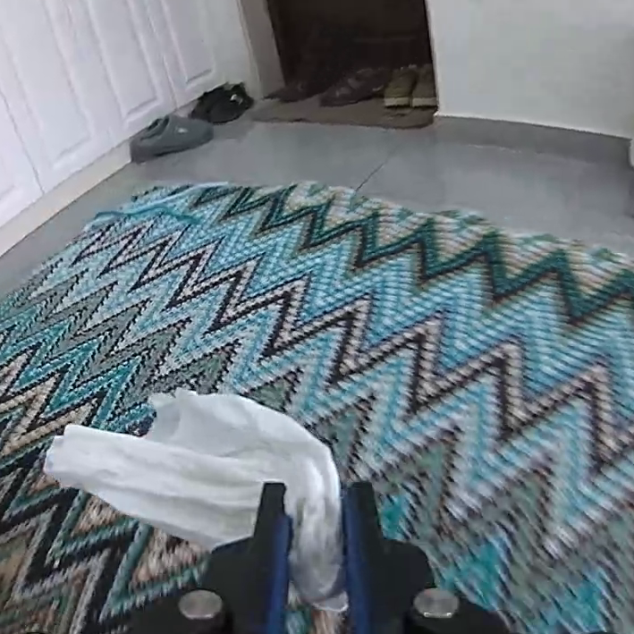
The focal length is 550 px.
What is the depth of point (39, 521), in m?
0.230
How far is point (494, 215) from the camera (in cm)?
121.5
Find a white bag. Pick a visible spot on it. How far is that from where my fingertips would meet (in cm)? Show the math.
Where the fingertips would meet: pixel (322, 506), depth ~ 12.9 cm
White bag: pixel (193, 477), depth ~ 13.8 cm
Forward = object depth - fingertip depth = 13.8 - 12.9 = 0.9 cm
Right of the fingertips ~ -3.3 cm
Down from the fingertips ~ -0.5 cm
Total distance = sqrt(forward**2 + right**2 + down**2) = sqrt(0.9**2 + (-3.3)**2 + (-0.5)**2) = 3.5 cm
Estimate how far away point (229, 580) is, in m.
0.087
